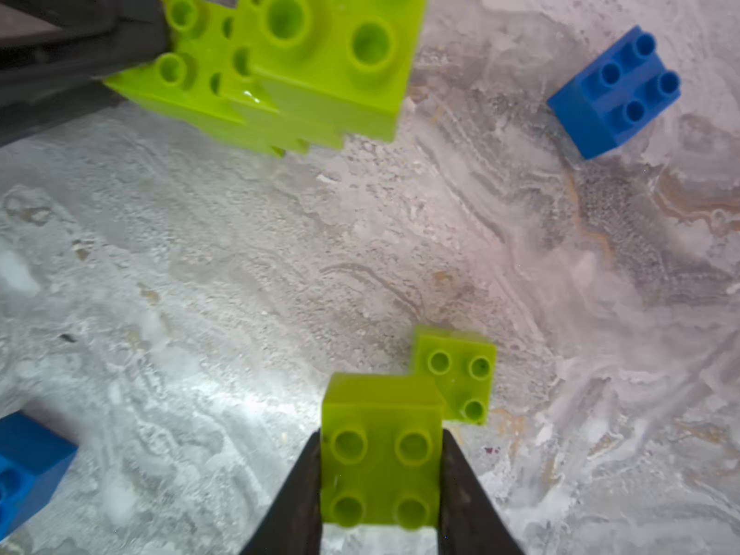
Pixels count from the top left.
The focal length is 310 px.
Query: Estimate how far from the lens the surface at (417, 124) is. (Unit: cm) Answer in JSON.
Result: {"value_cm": 13.9}
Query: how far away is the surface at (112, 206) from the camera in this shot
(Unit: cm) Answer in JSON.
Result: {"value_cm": 14.0}
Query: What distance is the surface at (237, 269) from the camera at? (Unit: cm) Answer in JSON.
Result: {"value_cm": 14.3}
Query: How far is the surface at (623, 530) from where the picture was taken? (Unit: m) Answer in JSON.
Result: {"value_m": 0.153}
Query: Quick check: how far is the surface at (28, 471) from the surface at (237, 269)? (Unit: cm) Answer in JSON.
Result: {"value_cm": 11.0}
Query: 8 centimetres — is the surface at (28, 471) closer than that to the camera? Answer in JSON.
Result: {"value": false}
